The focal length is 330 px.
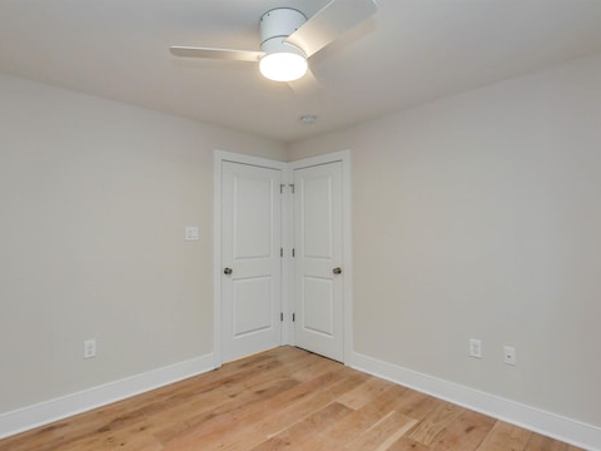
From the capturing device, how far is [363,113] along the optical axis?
9.48 feet

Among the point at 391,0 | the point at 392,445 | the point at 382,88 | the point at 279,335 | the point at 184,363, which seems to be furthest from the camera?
the point at 279,335

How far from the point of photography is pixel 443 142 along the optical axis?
2.64 meters

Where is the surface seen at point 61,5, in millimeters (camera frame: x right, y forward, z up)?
(-1093, 1468, 1004)

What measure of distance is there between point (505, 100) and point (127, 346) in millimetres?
3302

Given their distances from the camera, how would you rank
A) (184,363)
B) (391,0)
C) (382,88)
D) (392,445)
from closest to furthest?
(391,0) < (392,445) < (382,88) < (184,363)

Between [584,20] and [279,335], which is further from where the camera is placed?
[279,335]

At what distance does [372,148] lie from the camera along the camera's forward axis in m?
3.07

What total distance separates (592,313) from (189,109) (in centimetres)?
310

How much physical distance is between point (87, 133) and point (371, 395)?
2.93 metres

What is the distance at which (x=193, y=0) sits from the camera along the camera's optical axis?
4.78ft

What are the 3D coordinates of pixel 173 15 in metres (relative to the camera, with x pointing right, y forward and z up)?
(-0.61, 1.55, 1.00)

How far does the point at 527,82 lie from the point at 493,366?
1917mm

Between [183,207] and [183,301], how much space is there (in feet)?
2.74

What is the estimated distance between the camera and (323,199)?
3.45m

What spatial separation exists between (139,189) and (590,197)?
308 centimetres

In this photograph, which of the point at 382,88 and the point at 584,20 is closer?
the point at 584,20

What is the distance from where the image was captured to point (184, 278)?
2921 millimetres

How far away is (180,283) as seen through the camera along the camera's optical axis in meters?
2.90

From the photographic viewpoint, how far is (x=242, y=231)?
3.38 metres

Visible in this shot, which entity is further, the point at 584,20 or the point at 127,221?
the point at 127,221

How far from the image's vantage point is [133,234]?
2.62 metres

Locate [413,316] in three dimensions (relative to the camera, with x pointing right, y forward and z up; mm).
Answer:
(919, 2780, -743)
